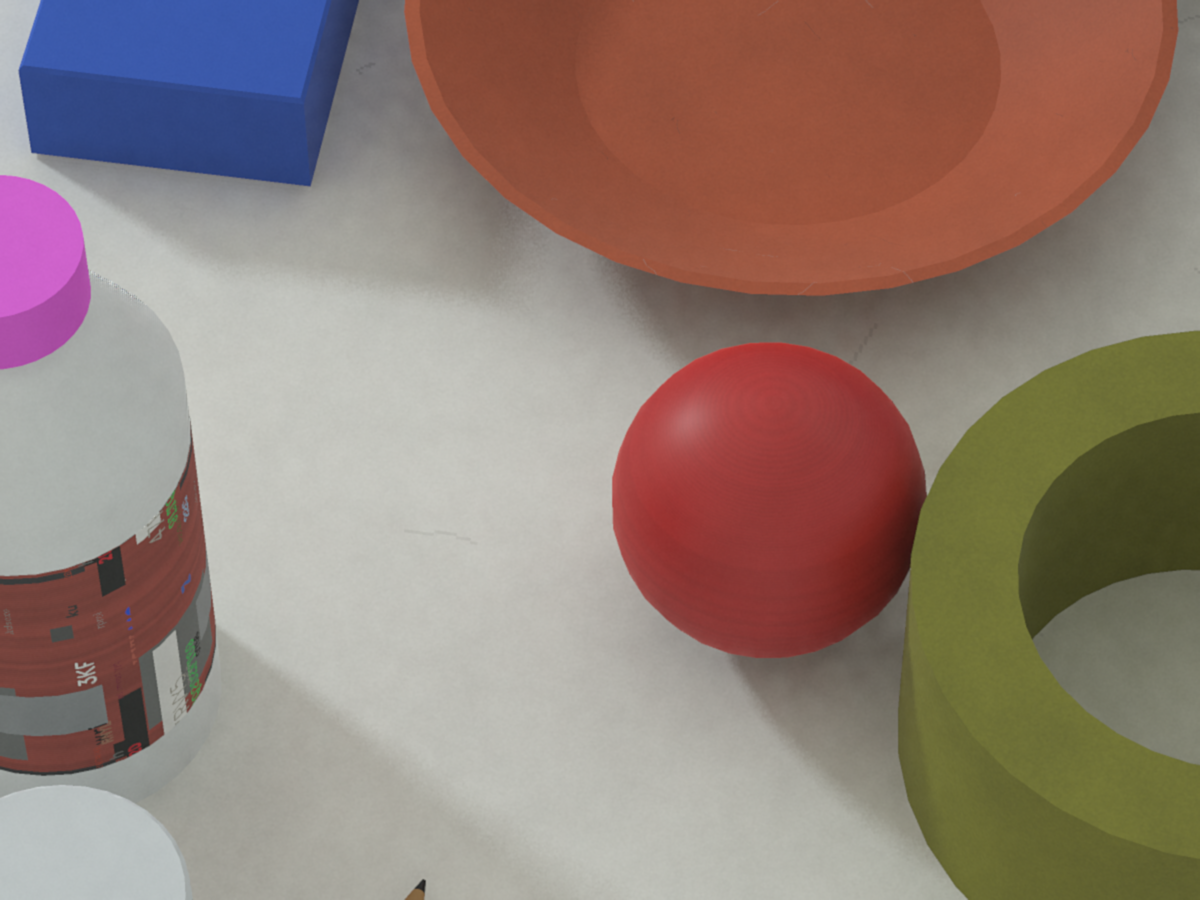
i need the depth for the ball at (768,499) 0.78 m
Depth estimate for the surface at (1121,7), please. 0.90 m
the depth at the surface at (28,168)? 0.90 m
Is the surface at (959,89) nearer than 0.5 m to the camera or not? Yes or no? no
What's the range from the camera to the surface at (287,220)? 0.89 m
